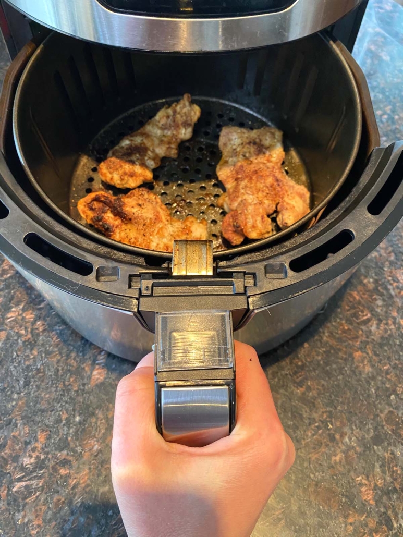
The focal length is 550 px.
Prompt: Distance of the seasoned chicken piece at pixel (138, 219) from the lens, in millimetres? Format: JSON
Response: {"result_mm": 361}

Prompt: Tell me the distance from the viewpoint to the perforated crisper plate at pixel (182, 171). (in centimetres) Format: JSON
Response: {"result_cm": 41.0}

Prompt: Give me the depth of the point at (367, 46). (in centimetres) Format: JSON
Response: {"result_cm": 47.1}

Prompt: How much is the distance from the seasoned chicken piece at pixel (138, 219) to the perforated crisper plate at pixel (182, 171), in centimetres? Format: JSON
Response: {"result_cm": 7.0}

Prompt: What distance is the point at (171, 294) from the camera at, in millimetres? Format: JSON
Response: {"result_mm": 255}

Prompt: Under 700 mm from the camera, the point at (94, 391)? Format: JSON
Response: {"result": true}

